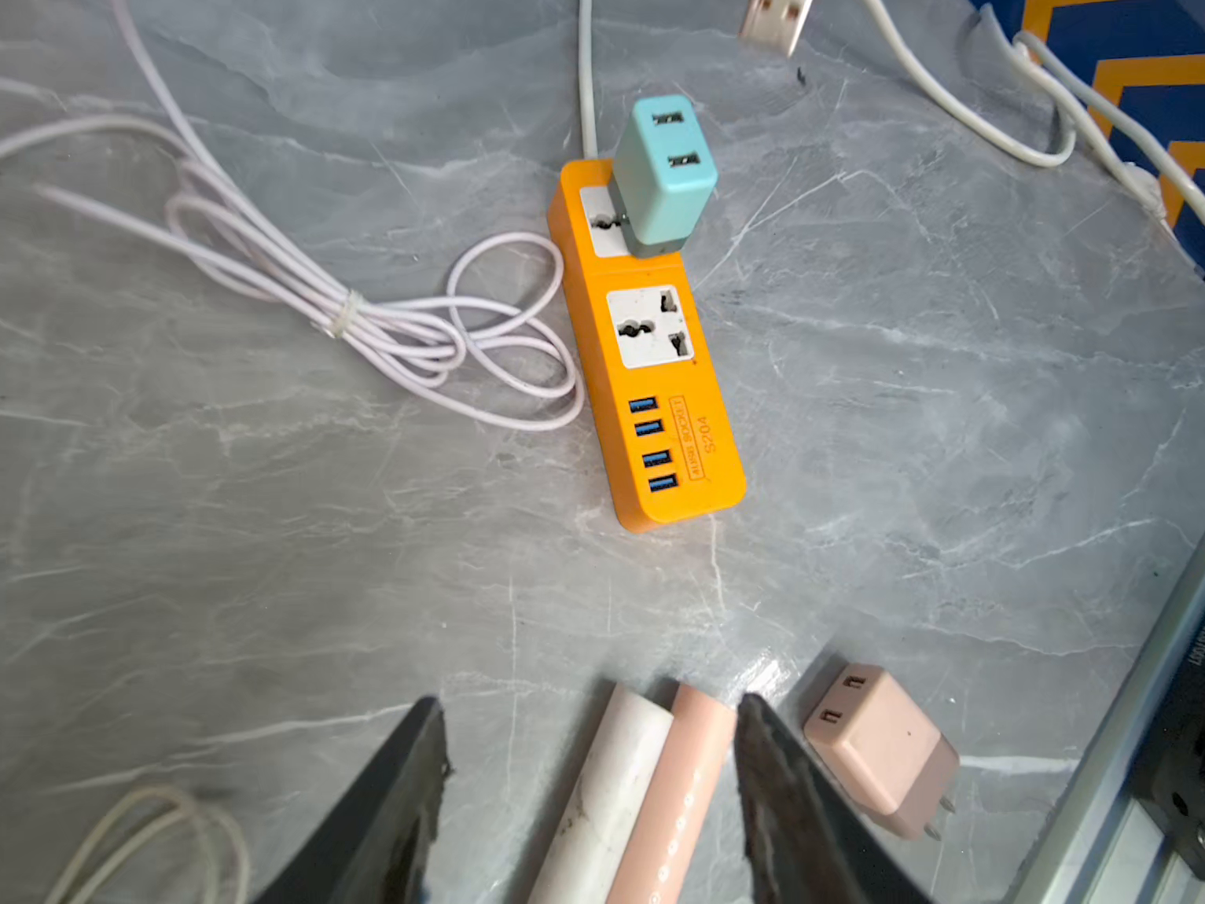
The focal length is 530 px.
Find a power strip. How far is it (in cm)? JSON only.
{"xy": [674, 469], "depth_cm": 21.4}
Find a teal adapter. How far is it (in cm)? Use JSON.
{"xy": [664, 178], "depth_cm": 19.6}
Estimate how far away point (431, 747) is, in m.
0.086
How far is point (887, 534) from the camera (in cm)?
26.5
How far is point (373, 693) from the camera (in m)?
0.196
